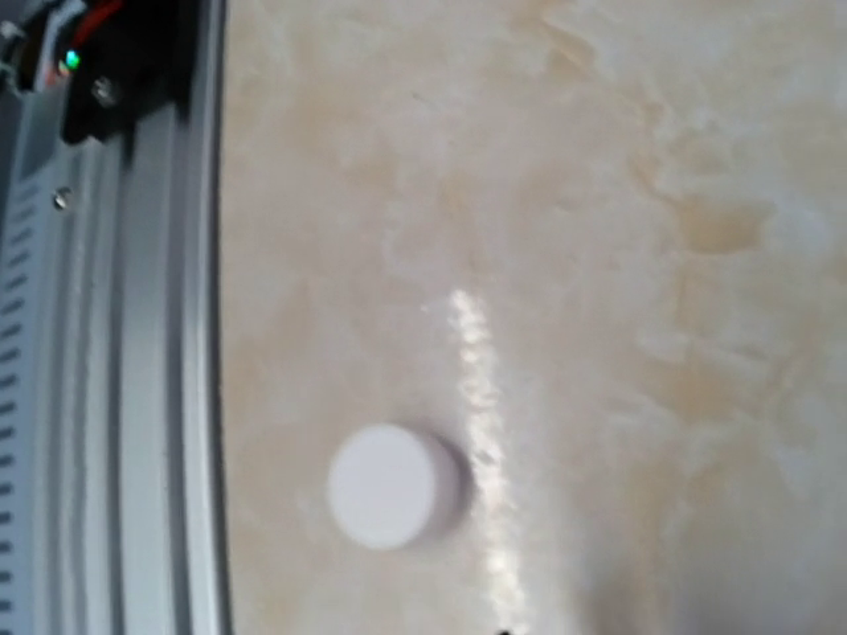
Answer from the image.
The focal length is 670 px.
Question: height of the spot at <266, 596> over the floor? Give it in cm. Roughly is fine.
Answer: Its height is 0 centimeters.

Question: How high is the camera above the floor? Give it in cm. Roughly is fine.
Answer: It's 15 centimeters up.

